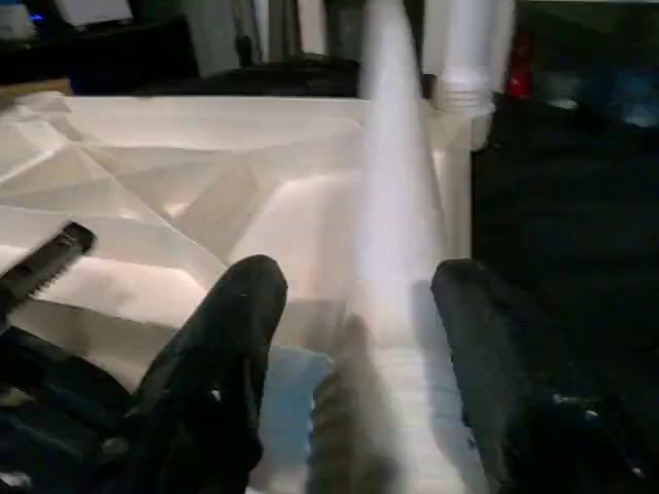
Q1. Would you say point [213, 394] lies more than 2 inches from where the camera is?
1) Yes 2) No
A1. 1

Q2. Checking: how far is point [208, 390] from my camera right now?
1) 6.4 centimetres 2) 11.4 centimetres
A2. 1

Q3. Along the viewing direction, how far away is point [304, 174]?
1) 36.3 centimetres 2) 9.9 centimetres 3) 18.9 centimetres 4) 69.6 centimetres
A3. 1

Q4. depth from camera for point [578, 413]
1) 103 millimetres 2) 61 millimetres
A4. 2

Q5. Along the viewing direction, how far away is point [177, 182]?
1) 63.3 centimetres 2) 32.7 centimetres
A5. 2

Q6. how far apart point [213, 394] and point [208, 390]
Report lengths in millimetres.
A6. 1 millimetre

